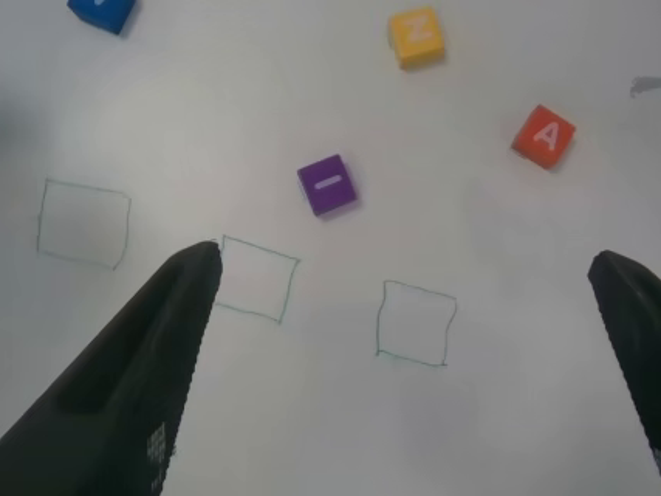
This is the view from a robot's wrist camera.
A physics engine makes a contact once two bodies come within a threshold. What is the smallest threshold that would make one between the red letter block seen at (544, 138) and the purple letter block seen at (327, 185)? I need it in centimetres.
10.9 cm
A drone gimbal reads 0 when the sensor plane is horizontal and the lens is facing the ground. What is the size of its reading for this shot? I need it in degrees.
7°
